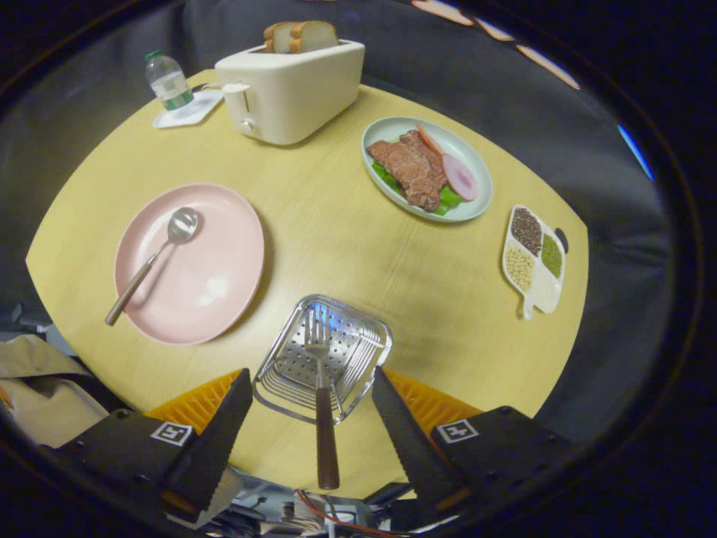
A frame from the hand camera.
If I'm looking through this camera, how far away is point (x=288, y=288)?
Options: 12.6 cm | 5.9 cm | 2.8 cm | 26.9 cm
26.9 cm
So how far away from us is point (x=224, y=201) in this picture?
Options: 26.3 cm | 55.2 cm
26.3 cm
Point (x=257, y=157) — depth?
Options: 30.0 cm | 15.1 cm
30.0 cm
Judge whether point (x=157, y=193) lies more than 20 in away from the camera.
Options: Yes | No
No
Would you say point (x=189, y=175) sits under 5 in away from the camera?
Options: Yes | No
No
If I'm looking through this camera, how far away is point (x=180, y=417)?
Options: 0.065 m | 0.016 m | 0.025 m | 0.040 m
0.065 m
